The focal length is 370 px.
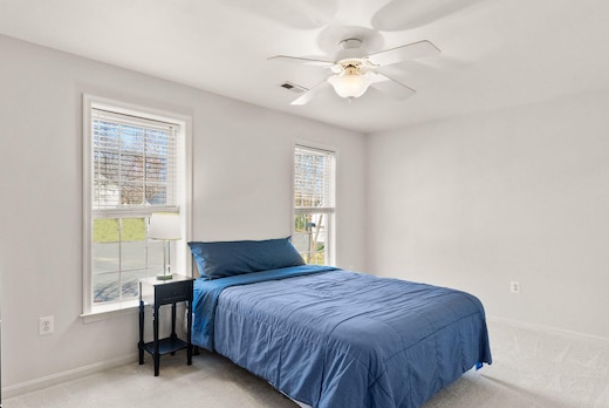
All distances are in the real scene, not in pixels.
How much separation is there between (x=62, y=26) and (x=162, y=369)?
2.54 metres

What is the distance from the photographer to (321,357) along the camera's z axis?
2045 millimetres

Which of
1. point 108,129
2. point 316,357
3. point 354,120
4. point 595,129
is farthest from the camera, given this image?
point 354,120

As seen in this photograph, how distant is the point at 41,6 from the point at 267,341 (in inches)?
95.5

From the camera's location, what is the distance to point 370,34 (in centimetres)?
250

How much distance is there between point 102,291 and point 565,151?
4.59 m

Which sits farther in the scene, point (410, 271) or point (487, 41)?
point (410, 271)

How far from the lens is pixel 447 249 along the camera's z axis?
4.72m

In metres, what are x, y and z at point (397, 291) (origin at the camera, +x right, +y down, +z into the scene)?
(0.72, 0.68, 2.90)

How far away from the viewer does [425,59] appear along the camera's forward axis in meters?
2.95

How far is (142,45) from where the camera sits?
104 inches

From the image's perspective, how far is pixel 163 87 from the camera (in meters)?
3.31

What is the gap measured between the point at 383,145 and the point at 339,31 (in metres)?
3.13

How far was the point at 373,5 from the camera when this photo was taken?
7.08ft

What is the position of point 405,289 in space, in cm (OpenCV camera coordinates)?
(80, 68, 297)

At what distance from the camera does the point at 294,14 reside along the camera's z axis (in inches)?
88.9

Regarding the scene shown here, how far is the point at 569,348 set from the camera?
3.48 m

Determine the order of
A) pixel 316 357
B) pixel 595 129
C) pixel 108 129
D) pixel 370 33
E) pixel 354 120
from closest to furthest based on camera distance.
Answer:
pixel 316 357 → pixel 370 33 → pixel 108 129 → pixel 595 129 → pixel 354 120

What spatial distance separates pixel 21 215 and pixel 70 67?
115 cm

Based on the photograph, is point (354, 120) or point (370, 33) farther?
point (354, 120)

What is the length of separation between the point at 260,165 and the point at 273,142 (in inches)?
13.6

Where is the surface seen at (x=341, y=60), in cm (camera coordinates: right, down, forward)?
(24, -94, 248)
